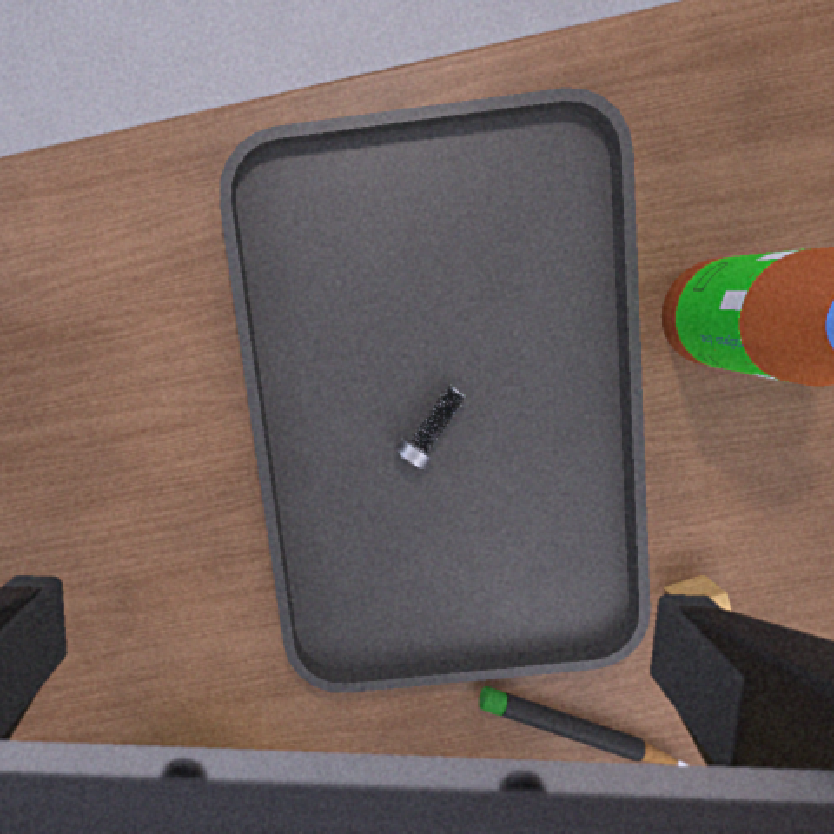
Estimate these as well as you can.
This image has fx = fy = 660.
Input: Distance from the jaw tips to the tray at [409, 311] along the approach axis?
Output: about 8.7 inches
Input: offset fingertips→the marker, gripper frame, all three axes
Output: 4.5 inches right, 6.8 inches down, 8.3 inches forward
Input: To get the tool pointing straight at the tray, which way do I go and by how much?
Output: 0.9 inches right, 1.9 inches up
